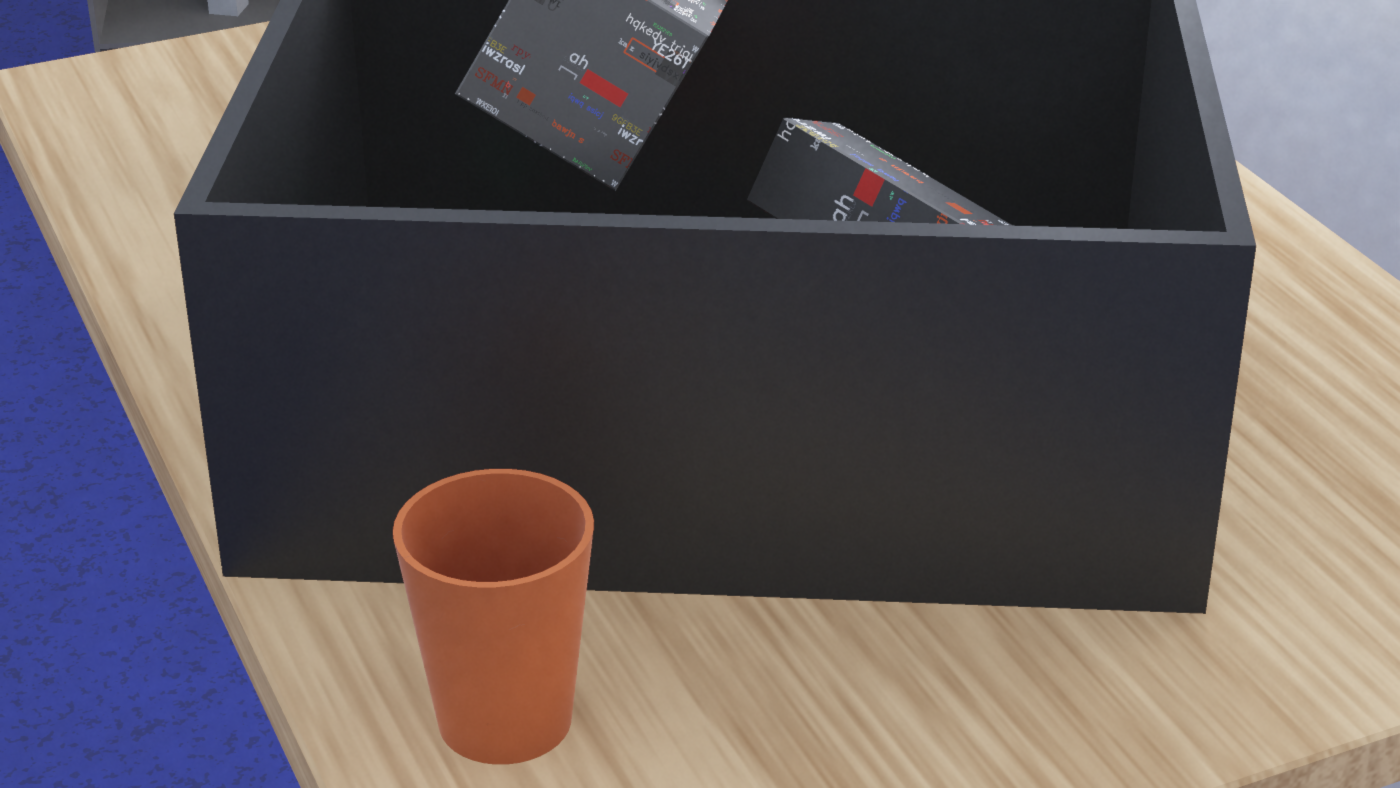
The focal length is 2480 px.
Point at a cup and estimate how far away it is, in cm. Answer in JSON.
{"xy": [501, 628], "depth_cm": 87.6}
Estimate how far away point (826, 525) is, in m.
0.985
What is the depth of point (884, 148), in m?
1.216
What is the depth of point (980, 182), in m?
1.223
